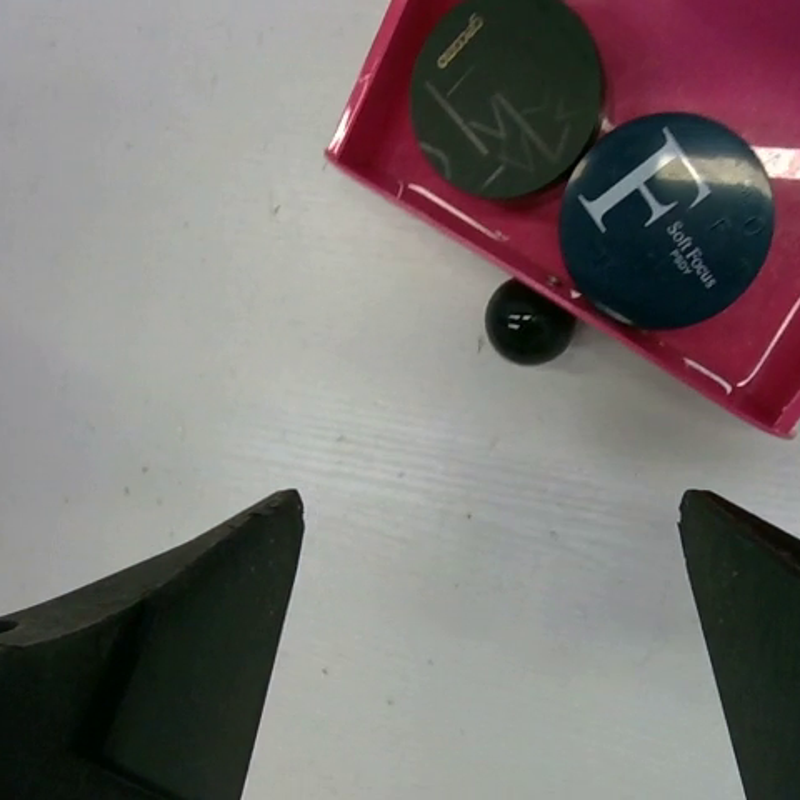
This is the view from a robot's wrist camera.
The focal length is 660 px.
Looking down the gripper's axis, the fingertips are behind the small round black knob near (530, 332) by 7.4 centimeters.
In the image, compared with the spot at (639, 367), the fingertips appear lower.
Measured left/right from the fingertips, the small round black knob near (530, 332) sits 1.4 centimeters to the right.
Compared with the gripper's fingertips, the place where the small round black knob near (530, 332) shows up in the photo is higher.
